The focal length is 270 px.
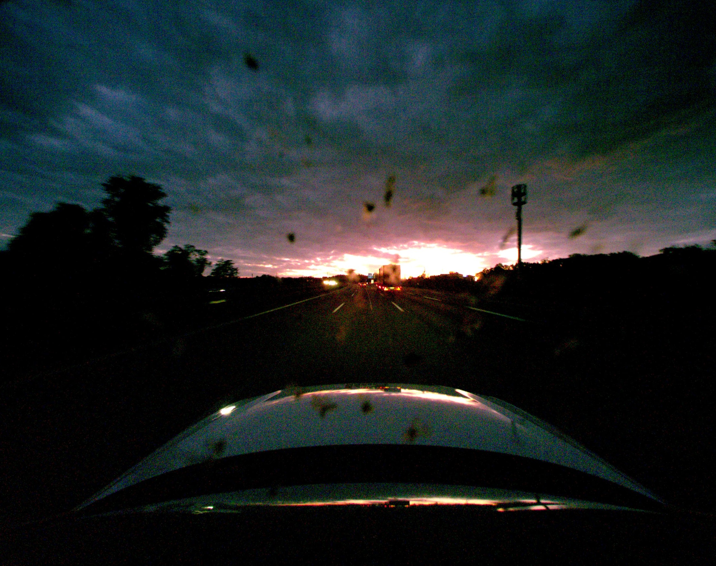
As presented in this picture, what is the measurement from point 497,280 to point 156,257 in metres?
77.5

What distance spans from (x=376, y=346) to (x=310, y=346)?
162 centimetres

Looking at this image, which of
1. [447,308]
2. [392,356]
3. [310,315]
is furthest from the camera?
[447,308]

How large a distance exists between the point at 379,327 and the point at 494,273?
1538 inches

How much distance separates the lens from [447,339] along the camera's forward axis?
6.89m

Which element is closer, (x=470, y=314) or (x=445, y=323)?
(x=445, y=323)

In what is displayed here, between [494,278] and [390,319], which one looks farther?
[494,278]

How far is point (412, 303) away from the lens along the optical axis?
1897 centimetres

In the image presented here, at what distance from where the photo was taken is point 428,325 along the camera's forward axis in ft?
29.9

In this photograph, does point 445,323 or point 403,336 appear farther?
point 445,323

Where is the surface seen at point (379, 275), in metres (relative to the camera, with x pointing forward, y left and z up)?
(46.04, -2.87, 1.02)

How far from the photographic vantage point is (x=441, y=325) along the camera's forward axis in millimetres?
9079

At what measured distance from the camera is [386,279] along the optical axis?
37241 millimetres

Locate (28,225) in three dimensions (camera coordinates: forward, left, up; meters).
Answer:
(60.65, 75.86, 12.43)

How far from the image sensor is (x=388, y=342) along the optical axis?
271 inches

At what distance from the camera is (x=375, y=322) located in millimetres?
10389

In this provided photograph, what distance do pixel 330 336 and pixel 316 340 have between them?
667mm

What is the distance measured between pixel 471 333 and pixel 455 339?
3.16ft

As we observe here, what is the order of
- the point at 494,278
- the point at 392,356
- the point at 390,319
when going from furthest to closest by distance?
the point at 494,278, the point at 390,319, the point at 392,356

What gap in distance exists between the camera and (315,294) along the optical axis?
34.6m

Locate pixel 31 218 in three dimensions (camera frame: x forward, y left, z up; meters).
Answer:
(56.80, 70.33, 13.19)

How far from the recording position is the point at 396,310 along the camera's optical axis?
1416 cm

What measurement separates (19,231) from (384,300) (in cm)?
8675
